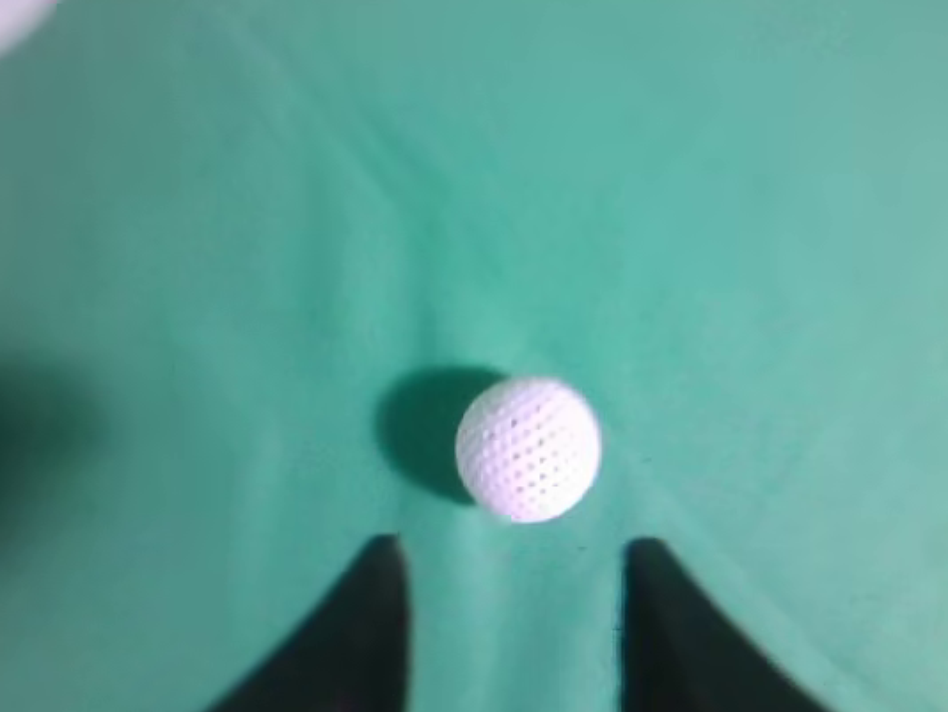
**Question:** What's the actual width across the ball at pixel x=529, y=448? Give it in centimeters. Reply in plain English.
**Answer:** A gripper closing on the ball at pixel x=529, y=448 needs an opening of about 4 centimetres.

